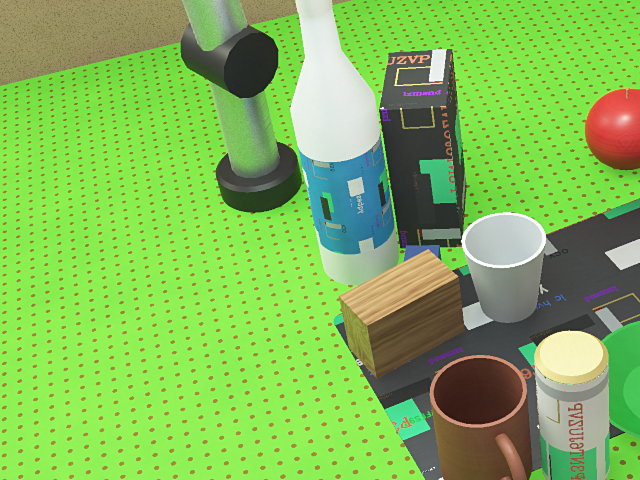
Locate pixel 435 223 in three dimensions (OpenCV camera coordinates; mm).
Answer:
(111, -16, 1191)

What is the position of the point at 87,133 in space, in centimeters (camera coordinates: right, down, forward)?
(-27.5, -12.6, 146.4)

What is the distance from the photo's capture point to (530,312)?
3.670ft

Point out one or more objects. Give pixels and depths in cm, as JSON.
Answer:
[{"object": "can", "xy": [573, 406], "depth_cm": 89.7}, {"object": "bottle", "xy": [341, 155], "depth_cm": 108.9}]

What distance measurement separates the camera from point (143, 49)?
62.45 inches

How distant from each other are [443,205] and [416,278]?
4.62 inches

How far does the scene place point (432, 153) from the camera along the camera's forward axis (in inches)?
44.73

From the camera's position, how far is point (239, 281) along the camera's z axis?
1.222 meters

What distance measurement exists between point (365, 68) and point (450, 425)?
25.52 inches

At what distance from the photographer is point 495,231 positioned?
3.681 ft

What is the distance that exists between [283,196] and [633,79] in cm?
41.6

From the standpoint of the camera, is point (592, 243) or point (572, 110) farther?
point (572, 110)

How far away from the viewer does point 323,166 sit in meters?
1.100

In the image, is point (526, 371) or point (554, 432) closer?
point (554, 432)

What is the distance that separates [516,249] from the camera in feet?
3.704

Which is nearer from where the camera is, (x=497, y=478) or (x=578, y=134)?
(x=497, y=478)

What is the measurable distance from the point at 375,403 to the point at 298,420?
0.224 ft

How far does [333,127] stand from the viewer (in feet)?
3.510
